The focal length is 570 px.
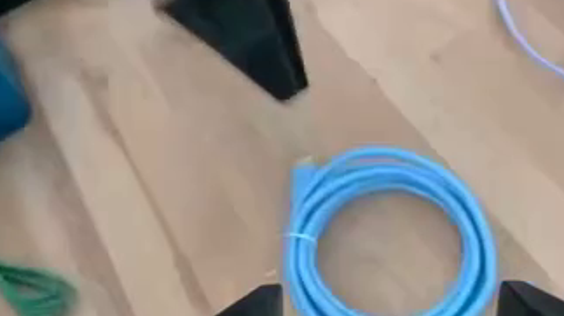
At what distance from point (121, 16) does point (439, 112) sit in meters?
0.32

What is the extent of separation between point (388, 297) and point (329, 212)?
6.9 centimetres

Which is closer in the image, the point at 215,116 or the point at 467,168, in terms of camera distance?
the point at 467,168

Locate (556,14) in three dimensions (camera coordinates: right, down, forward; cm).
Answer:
(21.4, -11.2, 43.0)

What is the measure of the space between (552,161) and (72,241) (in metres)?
0.35

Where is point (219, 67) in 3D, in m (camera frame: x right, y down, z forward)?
(-0.051, -0.075, 0.487)

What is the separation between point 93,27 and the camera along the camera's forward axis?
55.5 cm

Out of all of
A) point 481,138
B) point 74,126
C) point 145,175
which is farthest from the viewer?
point 74,126

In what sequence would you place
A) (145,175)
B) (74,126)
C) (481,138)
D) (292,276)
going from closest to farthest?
(292,276)
(481,138)
(145,175)
(74,126)

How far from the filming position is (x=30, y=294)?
0.41 metres

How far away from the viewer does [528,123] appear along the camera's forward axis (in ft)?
1.26

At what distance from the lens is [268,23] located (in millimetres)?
283

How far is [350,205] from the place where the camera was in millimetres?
385

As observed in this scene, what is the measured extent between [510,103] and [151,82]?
293 mm

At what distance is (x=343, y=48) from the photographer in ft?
1.52

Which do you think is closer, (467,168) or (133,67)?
(467,168)

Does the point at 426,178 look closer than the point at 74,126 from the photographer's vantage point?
Yes

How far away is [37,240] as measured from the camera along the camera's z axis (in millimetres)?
434

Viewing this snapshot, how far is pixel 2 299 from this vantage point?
413 millimetres

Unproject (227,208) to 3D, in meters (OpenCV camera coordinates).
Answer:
(-0.038, 0.037, 0.408)

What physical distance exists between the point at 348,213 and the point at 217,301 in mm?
105

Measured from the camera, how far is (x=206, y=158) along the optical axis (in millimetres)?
437

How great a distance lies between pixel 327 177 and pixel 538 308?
0.30m
